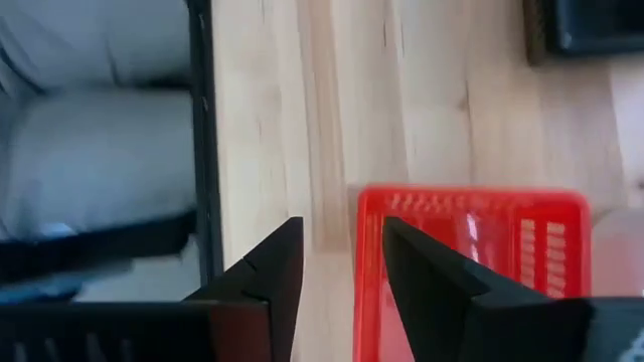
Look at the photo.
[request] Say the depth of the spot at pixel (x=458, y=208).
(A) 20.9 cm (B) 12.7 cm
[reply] A
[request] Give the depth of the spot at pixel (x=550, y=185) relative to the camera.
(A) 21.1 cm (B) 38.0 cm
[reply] A
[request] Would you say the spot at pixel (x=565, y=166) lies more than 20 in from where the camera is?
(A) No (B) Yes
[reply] A
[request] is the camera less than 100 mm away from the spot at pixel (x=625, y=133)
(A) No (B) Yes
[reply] A
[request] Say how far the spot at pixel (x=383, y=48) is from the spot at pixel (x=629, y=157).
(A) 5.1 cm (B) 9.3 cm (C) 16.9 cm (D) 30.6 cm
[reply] C
